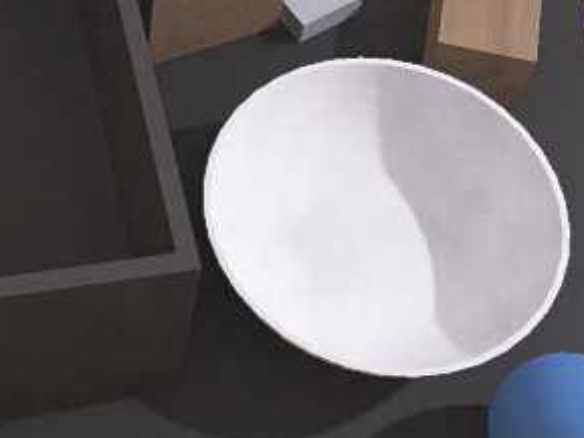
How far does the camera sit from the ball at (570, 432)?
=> 602 mm
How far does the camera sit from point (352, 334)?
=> 672 mm
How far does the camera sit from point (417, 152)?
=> 718 mm
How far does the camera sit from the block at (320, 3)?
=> 754 mm
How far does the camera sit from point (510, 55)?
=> 721 mm
